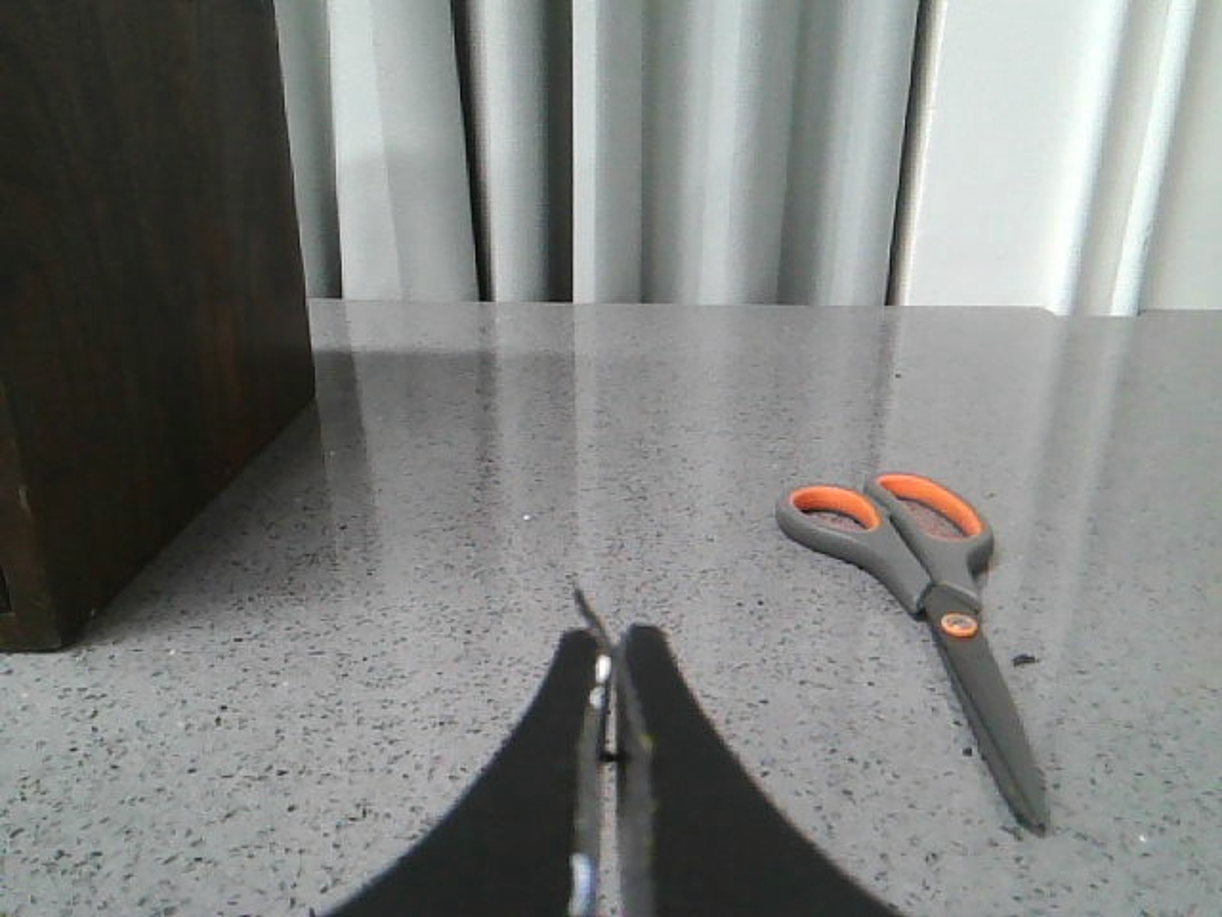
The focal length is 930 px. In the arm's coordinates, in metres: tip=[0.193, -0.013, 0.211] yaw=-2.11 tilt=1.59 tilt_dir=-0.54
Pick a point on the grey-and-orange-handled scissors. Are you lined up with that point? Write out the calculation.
Grey-and-orange-handled scissors: at (925, 593)
Going straight down, the gripper lands: below the image
Error right in the image: about 0.100 m
Error up in the image: about 0.180 m
Image right, in the arm's axes = (cos(yaw), sin(yaw)) = (cos(-2.11), sin(-2.11)) = (-0.513, -0.858)
Image up, in the arm's axes = (-sin(yaw), cos(yaw)) = (0.858, -0.513)
Move = error right * image right + error up * image up = 0.100 * (-0.513, -0.858) + 0.180 * (0.858, -0.513) = (0.103, -0.178) m
Target = tip + move = (0.193, -0.013) + (0.103, -0.178) = (0.296, -0.191) m
Distance to move = sqrt(0.103^2 + (-0.178)^2) = 0.206 m
Lined up (within 0.02 m)? 0.206 >= 0.02, so no
